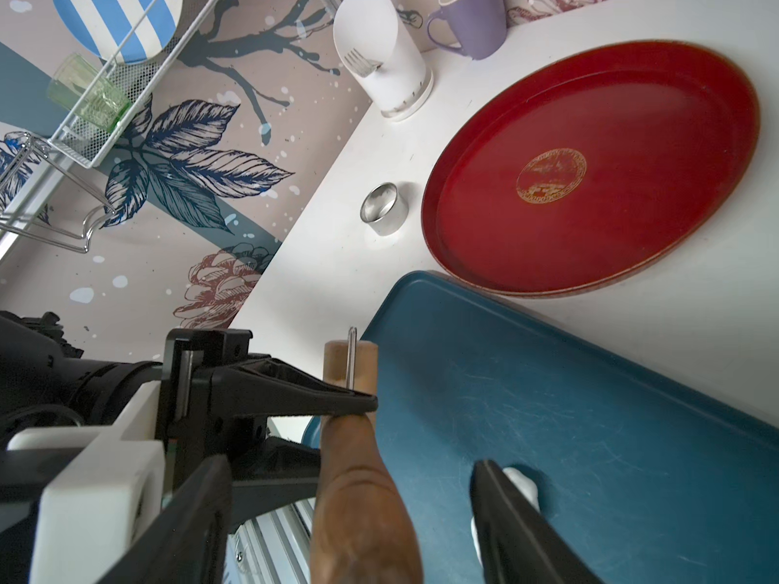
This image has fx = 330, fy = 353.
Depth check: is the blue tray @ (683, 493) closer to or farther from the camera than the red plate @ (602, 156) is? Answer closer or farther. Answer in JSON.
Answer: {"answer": "closer"}
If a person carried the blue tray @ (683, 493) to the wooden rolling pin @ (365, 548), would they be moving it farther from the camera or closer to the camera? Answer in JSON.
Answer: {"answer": "closer"}
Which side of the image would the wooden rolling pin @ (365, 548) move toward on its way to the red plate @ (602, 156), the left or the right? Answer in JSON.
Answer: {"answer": "right"}
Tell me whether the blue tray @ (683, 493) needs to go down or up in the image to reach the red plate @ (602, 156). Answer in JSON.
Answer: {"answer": "up"}
